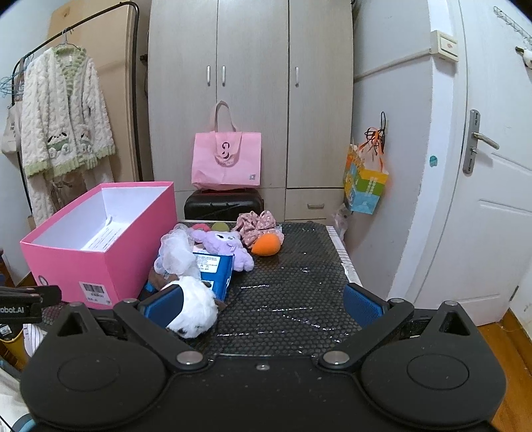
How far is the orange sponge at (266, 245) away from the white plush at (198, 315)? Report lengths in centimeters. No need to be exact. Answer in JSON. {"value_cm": 21}
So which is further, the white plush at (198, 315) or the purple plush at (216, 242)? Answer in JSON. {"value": "purple plush"}
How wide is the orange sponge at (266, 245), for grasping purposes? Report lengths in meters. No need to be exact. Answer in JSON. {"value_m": 0.05}
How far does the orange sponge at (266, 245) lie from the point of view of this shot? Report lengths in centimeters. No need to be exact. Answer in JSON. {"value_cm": 45}
